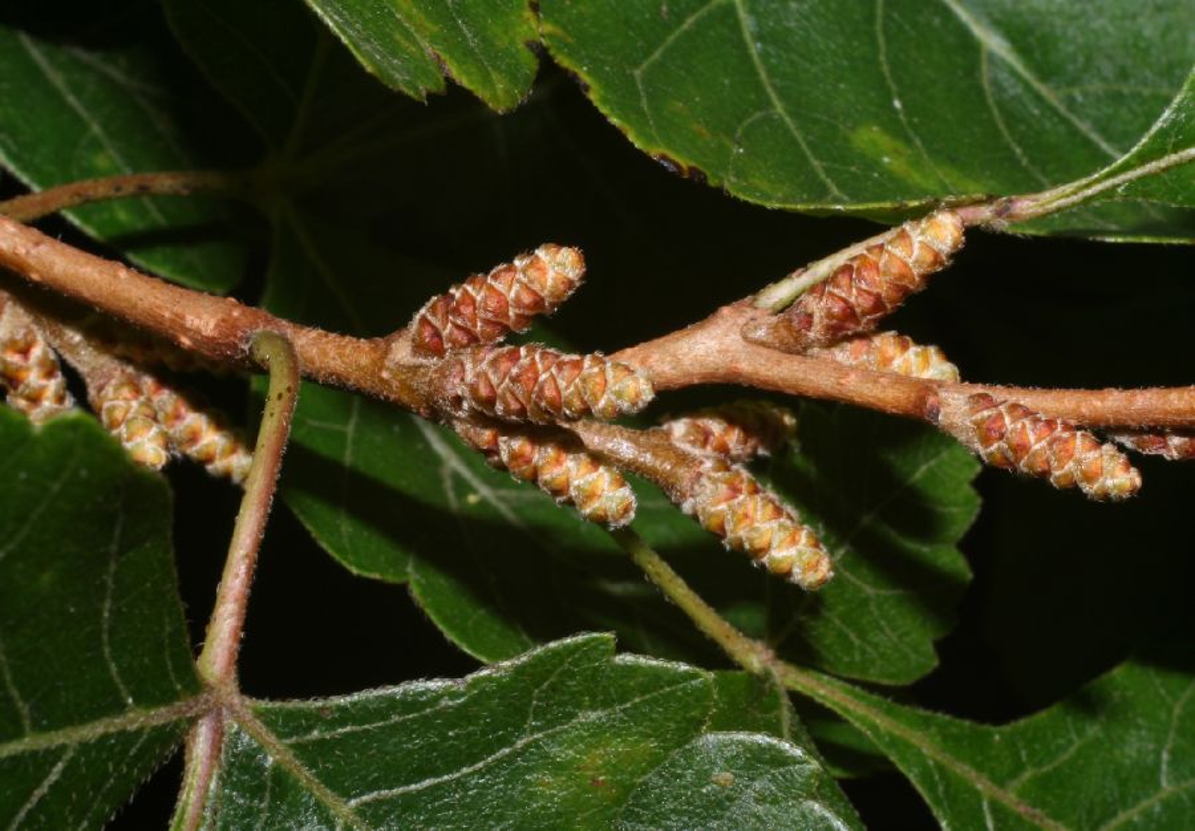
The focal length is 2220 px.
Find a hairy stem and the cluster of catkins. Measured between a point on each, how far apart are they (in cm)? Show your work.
Hairy stem: at (251, 511), depth ~ 12.3 cm
Cluster of catkins: at (598, 388), depth ~ 11.7 cm
Offset in the image plane ~ 2.0 cm
Depth offset = 12.3 - 11.7 = 0.6 cm
Total distance = sqrt(offset in the image plane**2 + depth offset**2) = sqrt(2.0**2 + 0.6**2) = 2.1 cm
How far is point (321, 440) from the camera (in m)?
0.161
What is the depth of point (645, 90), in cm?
14.3
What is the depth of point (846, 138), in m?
0.149
